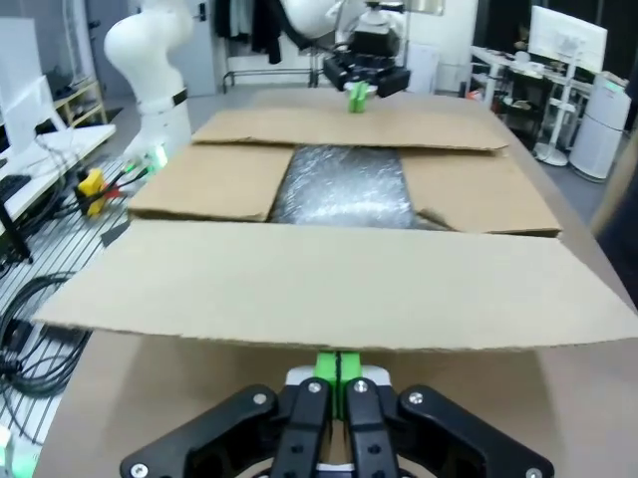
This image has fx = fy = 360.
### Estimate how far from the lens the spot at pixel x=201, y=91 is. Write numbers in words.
three hundred sixty centimetres

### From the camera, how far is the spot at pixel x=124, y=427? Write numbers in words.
twenty-three centimetres

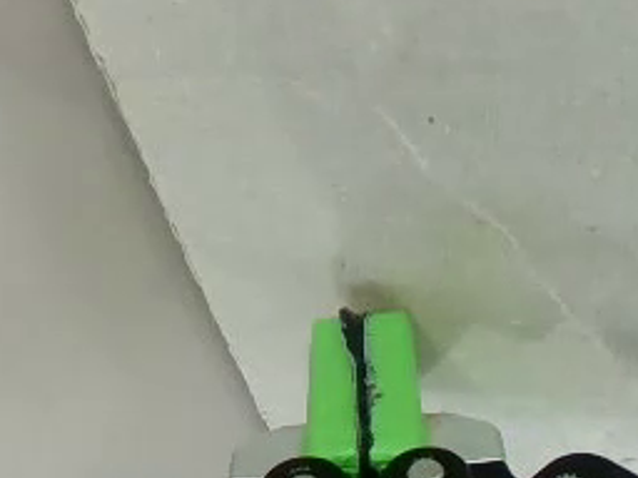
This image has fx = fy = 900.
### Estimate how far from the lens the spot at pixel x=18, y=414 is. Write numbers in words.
twenty-three centimetres

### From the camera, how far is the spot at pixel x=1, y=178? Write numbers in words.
nineteen centimetres

